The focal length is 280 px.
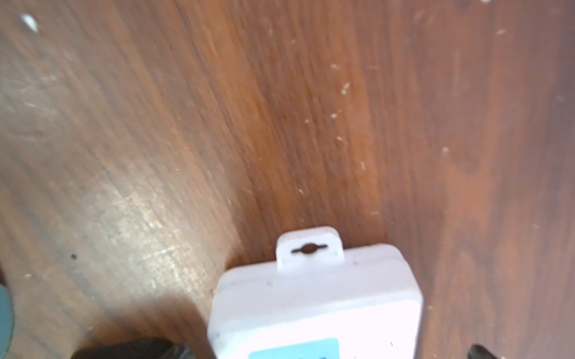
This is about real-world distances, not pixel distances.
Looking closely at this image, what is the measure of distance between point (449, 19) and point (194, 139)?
3.62 inches

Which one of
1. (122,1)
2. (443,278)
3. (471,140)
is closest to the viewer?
(122,1)

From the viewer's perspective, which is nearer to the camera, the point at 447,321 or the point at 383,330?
the point at 383,330

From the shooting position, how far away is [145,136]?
0.10m

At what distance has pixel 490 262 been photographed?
0.14m

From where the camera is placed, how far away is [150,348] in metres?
0.14

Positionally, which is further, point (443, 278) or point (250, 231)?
point (443, 278)

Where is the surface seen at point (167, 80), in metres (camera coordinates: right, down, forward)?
(-0.036, -0.028, 0.089)

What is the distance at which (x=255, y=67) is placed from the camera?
0.09 meters

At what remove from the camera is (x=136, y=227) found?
0.11 metres

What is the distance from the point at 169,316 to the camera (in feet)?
0.46

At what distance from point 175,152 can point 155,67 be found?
0.084 feet

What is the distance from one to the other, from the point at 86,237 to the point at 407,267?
0.13 m

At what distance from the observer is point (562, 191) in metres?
0.12

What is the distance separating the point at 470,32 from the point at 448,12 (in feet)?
0.04

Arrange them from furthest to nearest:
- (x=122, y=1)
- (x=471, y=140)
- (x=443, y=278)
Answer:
1. (x=443, y=278)
2. (x=471, y=140)
3. (x=122, y=1)

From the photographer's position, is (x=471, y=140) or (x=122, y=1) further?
(x=471, y=140)

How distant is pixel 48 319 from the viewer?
0.14 meters

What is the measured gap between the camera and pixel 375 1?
81mm

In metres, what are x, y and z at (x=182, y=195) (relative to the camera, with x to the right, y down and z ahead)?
(-0.038, 0.006, 0.108)

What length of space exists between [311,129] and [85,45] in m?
0.07

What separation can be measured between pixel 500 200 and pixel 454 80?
6.3 cm

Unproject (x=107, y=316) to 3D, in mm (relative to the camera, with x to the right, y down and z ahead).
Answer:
(-80, 58, 137)
